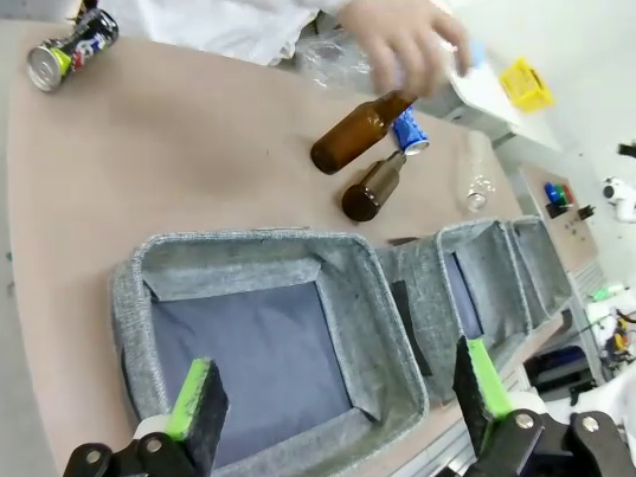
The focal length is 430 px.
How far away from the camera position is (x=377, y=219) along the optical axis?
64.9cm

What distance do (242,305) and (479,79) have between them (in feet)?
4.86

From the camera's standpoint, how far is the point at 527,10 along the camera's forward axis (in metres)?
2.00

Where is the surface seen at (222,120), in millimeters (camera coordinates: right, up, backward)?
(-122, 152, -526)

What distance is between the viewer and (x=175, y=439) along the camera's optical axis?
0.11 meters

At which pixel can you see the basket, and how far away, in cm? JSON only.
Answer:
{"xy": [258, 258], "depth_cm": 44.0}

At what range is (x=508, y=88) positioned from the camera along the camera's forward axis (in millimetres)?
2055

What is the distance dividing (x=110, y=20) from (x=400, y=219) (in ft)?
1.70

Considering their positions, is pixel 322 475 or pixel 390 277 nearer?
pixel 322 475

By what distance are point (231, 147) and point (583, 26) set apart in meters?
2.79

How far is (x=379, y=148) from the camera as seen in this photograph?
74.7 centimetres

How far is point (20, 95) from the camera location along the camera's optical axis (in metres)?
0.35

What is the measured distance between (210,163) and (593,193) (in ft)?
10.52

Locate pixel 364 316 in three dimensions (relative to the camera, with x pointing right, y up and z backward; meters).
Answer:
(0.054, -0.091, -0.496)

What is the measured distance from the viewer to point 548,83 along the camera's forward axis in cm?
277.9

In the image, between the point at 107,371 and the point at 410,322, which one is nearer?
the point at 107,371

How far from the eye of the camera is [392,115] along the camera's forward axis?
0.56 meters

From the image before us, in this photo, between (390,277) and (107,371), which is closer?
(107,371)
